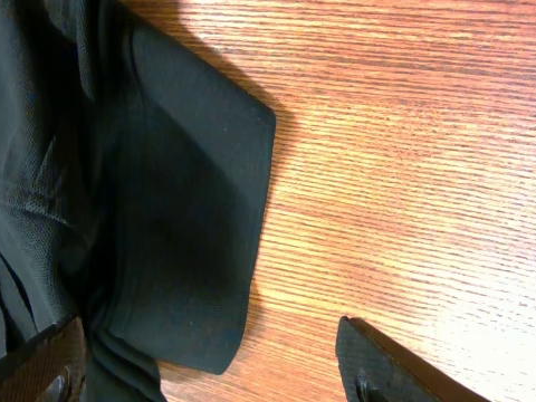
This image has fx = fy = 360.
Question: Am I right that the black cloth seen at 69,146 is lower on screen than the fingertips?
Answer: no

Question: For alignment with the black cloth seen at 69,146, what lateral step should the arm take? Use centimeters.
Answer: left: 6.0 centimeters

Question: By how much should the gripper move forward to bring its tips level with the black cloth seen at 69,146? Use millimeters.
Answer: 68 millimeters

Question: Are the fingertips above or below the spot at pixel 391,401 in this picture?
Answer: above

